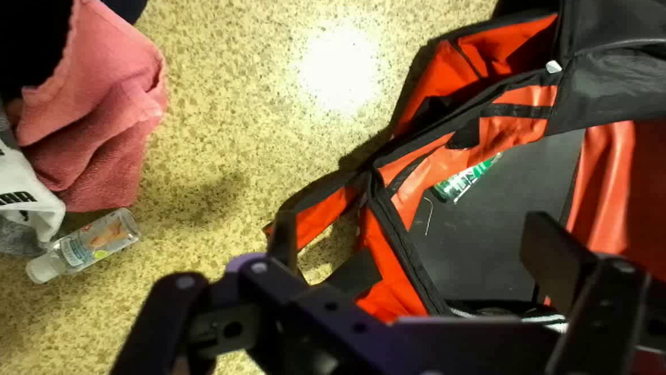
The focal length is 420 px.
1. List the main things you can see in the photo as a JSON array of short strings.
["pink towel", "small clear bottle with a white cap", "white and grey fabric item with black lettering", "open orange and black bag", "green and white item inside the bag", "black gripper", "speckled yellowish surface"]
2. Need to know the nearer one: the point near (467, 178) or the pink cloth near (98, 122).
the pink cloth
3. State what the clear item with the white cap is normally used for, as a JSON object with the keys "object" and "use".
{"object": "small clear bottle", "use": "holding and dispensing a liquid or gel"}
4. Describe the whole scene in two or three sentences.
An open orange and black bag lies on a speckled yellowish surface, with a green and white item visible inside it. To the left are a pink towel, a white and grey fabric item and a small clear bottle with a white cap. A black gripper reaches in from the bottom, and a bright light reflects off the surface near the top.
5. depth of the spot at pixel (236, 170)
43.2 centimetres
